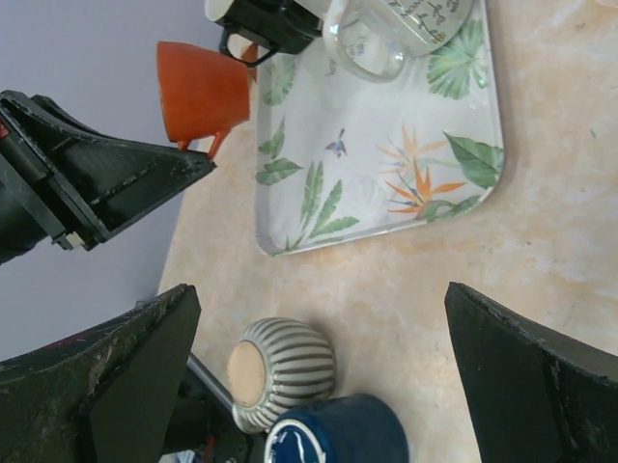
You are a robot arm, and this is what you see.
When the orange mug at <203, 77> is moved to the blue mug at <345, 429>, is the motion up or down in the image?
down

in the image, relative to the orange mug at <203, 77>, is the blue mug at <345, 429> left or right?
right

Determine whether the gripper lies to the right or left of the grey ribbed mug at <282, 359> in image coordinates.
right

As seen in the frame, should the blue mug at <345, 429> be carried up or down to reach the grey ribbed mug at <282, 359>?
up

Is it true that advancing the gripper 2 centimetres would make its fingertips undershoot the blue mug at <345, 429>?
nope

